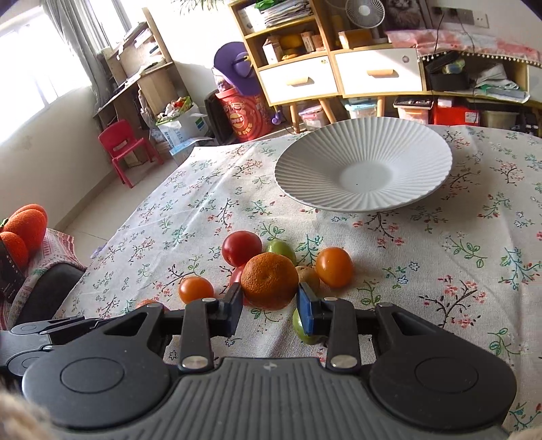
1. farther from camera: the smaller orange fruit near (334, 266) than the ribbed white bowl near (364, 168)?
No
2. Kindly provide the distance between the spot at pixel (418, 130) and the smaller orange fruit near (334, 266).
21.9 centimeters
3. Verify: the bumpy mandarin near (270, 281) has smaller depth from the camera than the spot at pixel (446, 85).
Yes
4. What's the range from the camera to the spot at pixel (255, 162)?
41.0 centimeters
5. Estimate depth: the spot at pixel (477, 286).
13.8 centimeters
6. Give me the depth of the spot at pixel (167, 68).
149.5 centimeters
